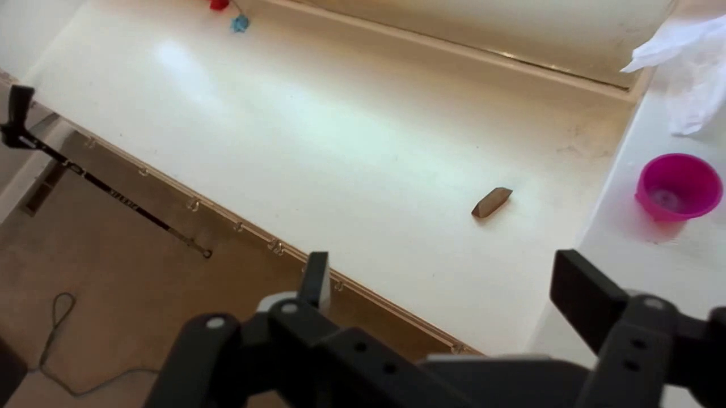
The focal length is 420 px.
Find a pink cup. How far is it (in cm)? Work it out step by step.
Position in the image: (678, 187)
Edges: (672, 153), (683, 221)
Size in pixels = sqrt((683 - 672)**2 + (221 - 153)**2) = 69 px
Real size ~ 6.0 cm
Distance from the camera = focal length * real size / size in pixels = 420 * 6.0 / 69 = 36.5 cm
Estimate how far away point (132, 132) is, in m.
0.891
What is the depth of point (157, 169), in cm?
83.1
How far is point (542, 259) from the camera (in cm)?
57.3
